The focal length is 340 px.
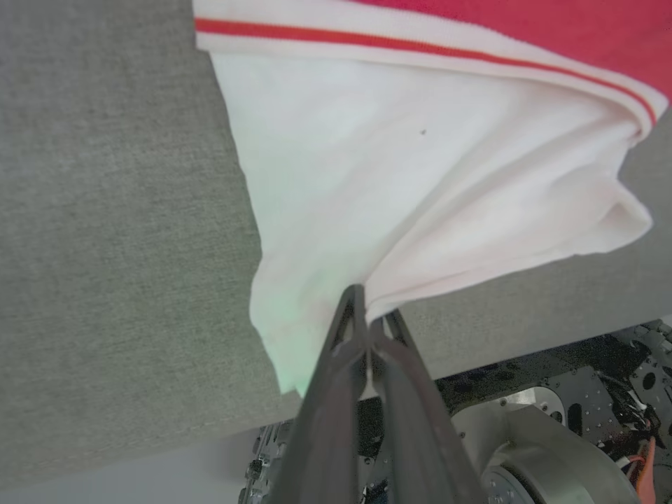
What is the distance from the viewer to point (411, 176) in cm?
12.7

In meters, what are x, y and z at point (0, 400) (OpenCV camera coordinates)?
(-0.141, 0.063, 0.151)

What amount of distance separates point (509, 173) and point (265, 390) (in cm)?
14.2

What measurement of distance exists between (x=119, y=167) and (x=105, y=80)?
3.1 centimetres

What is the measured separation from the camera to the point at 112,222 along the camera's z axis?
13.5 cm

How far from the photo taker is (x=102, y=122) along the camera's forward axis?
126 mm

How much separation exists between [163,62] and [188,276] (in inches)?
3.10

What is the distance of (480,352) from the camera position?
161 mm

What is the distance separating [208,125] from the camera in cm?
12.8

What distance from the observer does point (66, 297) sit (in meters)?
0.141

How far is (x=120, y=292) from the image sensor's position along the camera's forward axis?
0.142 m

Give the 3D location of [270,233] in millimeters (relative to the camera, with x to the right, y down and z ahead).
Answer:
(-25, -7, 133)

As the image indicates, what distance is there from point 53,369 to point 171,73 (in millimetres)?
129

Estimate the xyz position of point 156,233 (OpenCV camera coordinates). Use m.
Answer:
(-0.068, -0.007, 0.137)

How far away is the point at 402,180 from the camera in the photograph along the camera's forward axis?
4.98 inches

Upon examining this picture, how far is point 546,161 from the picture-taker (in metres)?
0.124

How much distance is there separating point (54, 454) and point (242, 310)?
4.32 inches

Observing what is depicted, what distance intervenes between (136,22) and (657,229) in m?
0.233
